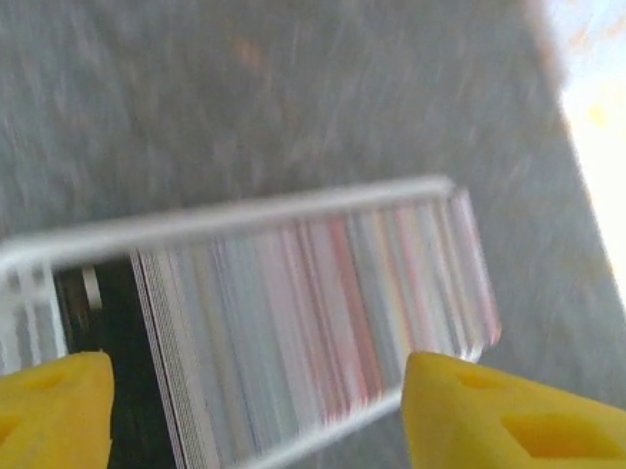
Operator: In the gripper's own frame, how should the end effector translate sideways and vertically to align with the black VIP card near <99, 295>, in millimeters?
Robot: Left: 59 mm and down: 59 mm
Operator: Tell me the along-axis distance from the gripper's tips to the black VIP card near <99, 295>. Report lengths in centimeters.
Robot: 9 cm
